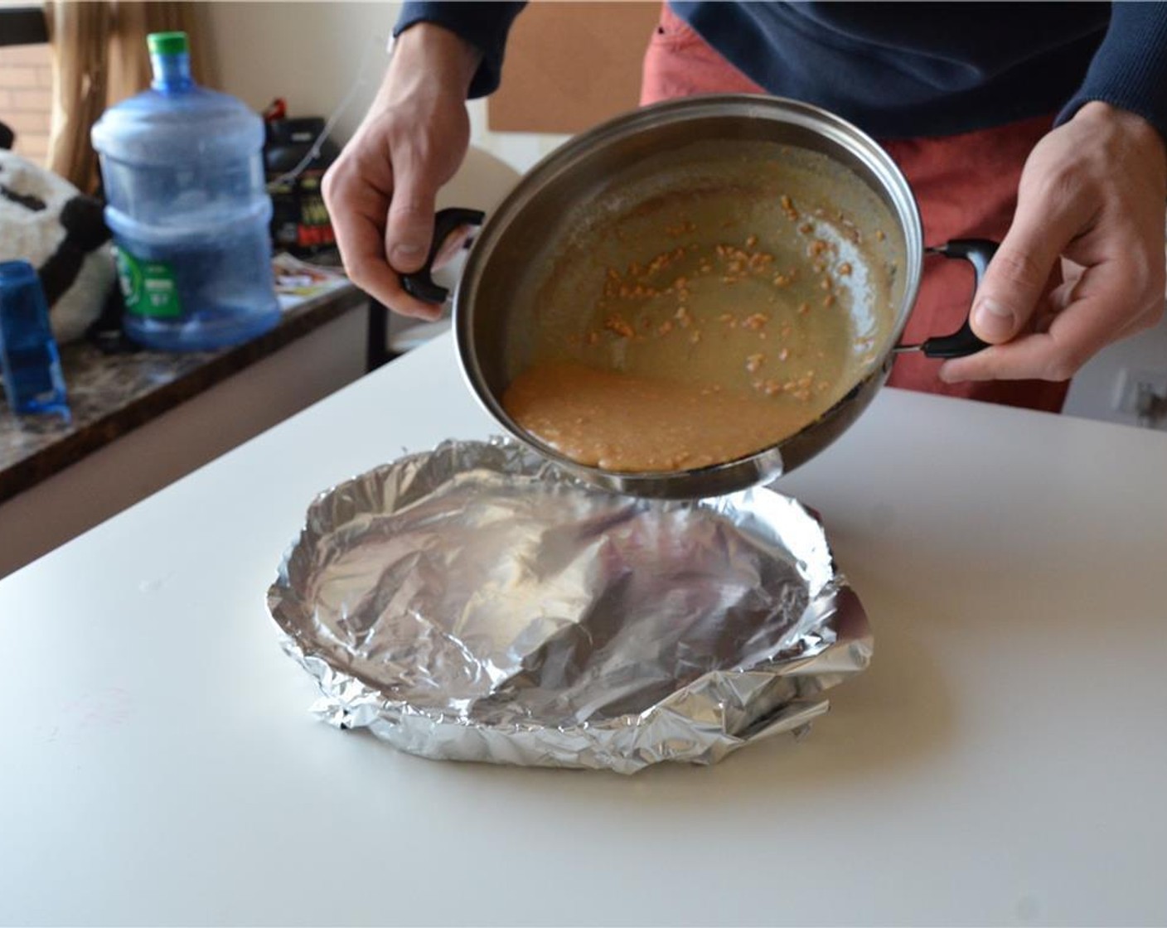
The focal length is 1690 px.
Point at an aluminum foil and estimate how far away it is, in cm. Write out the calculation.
Pixel: (561, 611)
Edge pixels: (272, 588), (869, 640)
Size in pixels = √((869 − 272)² + (640 − 588)²) = 599 px
True size ≈ 31.7 cm
Depth = focal length × true size / size in pixels = 1690 × 31.7 / 599 = 89.4 cm
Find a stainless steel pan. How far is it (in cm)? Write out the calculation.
Pixel: (643, 176)
Edge pixels: (405, 282), (993, 245)
Size in pixels = √((993 − 405)² + (282 − 245)²) = 589 px
True size ≈ 32.7 cm
Depth = focal length × true size / size in pixels = 1690 × 32.7 / 589 = 93.8 cm
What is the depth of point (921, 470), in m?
1.03
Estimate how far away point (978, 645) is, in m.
0.86
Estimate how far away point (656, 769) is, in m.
0.79
